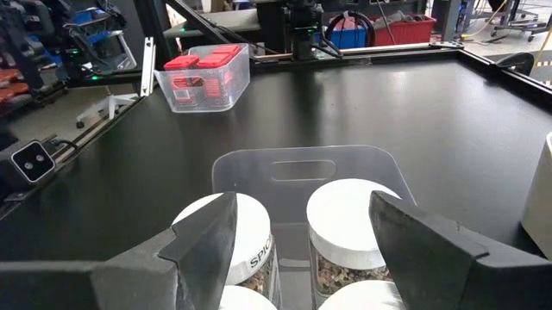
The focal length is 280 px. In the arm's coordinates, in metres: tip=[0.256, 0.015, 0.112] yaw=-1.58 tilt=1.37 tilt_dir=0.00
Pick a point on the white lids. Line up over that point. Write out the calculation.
White lids: at (346, 221)
Going straight down, the gripper lands at: (309, 229)
Error right in the picture ≈ 0.016 m
Error up in the picture ≈ 0.001 m
Picture right, in the arm's axes = (cos(yaw), sin(yaw)) = (cos(-1.58), sin(-1.58)) = (-0.009, -1.000)
Picture up, in the arm's axes = (-sin(yaw), cos(yaw)) = (1.000, -0.009)
Move = error right × picture right + error up × picture up = 0.016 × (-0.009, -1.000) + 0.001 × (1.000, -0.009) = (0.001, -0.016) m
New position = tip + move = (0.256, 0.015) + (0.001, -0.016) = (0.257, -0.001) m
Length of the move = √(0.001² + (-0.016)²) = 0.016 m
Lined up to begin with (within 0.02 m)? 0.016 < 0.02, so yes
